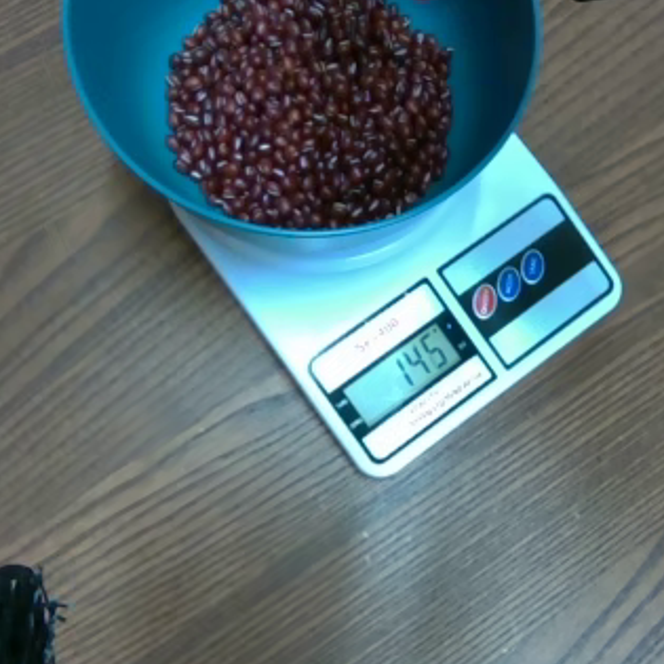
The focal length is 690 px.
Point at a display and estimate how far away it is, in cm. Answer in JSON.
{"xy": [424, 359], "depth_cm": 30.5}
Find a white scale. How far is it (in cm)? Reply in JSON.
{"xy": [409, 313], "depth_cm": 30.5}
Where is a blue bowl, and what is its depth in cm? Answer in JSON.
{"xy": [129, 22], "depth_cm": 26.2}
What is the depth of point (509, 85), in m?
0.258
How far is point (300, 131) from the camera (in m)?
0.275
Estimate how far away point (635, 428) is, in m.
0.325
